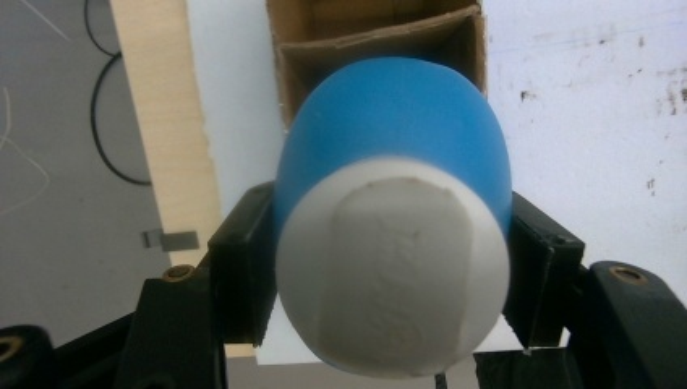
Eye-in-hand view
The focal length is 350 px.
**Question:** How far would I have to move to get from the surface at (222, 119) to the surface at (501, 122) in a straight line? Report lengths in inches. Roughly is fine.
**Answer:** It comes to 10 inches.

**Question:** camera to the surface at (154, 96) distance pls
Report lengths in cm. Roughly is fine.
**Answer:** Looks like 36 centimeters.

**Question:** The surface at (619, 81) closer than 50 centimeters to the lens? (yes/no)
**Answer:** yes

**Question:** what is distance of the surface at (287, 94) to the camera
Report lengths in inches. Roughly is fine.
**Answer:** That's 7 inches.

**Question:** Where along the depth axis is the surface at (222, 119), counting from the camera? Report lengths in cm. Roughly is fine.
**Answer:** I'd estimate 35 centimeters.

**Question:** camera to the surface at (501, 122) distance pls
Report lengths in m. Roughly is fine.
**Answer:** The depth is 0.32 meters.

